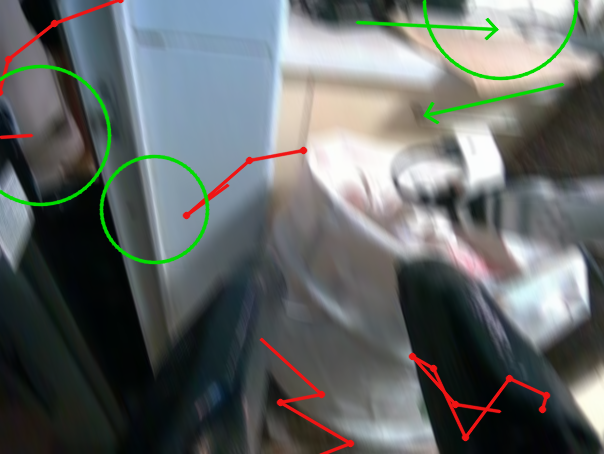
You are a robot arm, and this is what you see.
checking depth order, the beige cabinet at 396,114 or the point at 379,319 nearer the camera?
The point at 379,319 is the nearer one.
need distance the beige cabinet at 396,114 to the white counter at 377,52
Around 102 millimetres, point to point.
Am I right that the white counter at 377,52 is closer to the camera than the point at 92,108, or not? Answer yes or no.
No
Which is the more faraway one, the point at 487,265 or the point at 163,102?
The more distant is the point at 487,265.
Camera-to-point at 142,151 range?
Around 372 millimetres.
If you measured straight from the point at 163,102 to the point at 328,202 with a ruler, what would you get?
It's about 178 millimetres.
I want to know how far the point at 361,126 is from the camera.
Close to 638 millimetres.
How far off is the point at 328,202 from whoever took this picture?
It's about 367 millimetres away.
